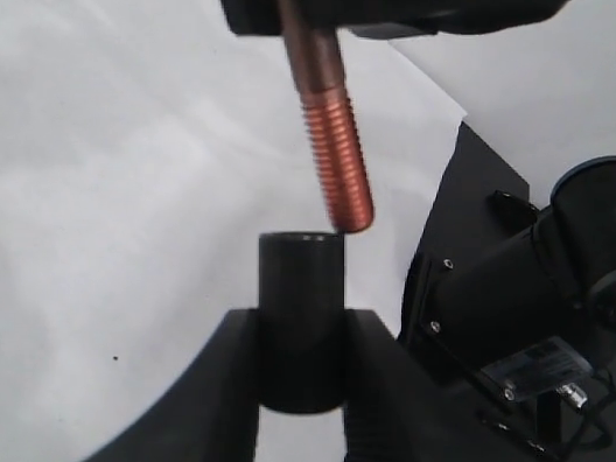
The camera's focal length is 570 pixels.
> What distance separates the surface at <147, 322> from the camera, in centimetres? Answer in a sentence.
In this image, the depth of the surface at <147, 322> is roughly 27.2 centimetres.
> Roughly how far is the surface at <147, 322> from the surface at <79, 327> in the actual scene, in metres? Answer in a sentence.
The direct distance between the surface at <147, 322> and the surface at <79, 327> works out to 0.031 metres.
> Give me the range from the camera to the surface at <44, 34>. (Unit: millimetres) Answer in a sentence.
From the lens, the surface at <44, 34> is about 329 millimetres away.
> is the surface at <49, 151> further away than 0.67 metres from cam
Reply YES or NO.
NO
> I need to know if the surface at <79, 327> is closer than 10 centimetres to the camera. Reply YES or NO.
NO
